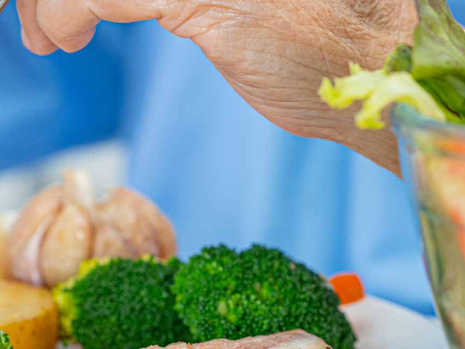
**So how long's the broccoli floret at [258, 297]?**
It comes to about 5.4cm.

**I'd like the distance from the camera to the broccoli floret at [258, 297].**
Depth: 35.3cm.

